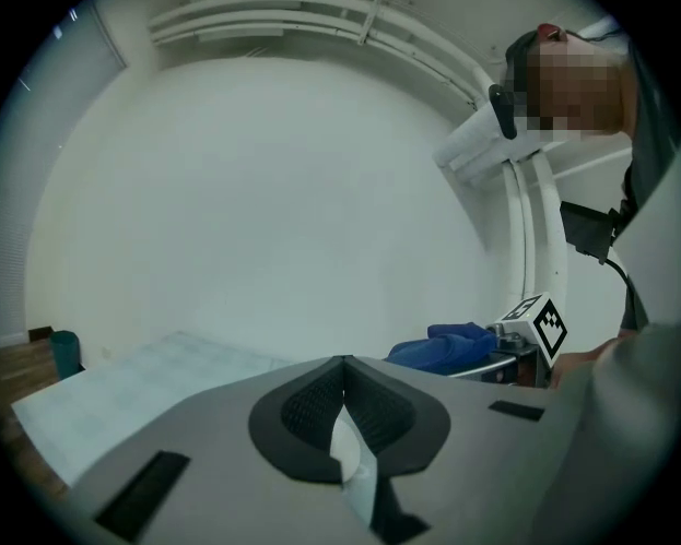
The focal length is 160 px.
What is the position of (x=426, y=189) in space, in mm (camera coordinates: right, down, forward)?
(477, -463, 798)

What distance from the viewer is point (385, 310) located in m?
0.696

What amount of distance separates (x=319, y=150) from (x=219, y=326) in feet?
2.893

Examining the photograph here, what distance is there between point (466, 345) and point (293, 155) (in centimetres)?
86.5

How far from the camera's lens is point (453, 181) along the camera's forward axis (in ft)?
2.827

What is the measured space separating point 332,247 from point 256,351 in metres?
0.514

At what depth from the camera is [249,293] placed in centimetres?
58.2

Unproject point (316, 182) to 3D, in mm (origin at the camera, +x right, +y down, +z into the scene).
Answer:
(-104, -390, 663)

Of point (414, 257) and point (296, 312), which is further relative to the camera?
point (414, 257)

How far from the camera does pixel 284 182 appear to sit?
633 millimetres

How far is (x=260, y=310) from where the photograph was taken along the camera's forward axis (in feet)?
1.925

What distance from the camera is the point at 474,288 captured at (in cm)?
84.2

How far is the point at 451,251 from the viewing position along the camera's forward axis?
0.809 m

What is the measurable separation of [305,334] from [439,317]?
671mm

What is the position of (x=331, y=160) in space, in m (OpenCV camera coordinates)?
(-0.041, -0.526, 0.685)

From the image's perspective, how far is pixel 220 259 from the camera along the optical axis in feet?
1.846

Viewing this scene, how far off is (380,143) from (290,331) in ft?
3.384

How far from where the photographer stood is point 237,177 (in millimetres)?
590

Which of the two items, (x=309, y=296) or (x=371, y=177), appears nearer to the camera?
(x=309, y=296)

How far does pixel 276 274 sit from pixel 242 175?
46.6 cm

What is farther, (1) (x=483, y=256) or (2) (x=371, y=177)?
(1) (x=483, y=256)
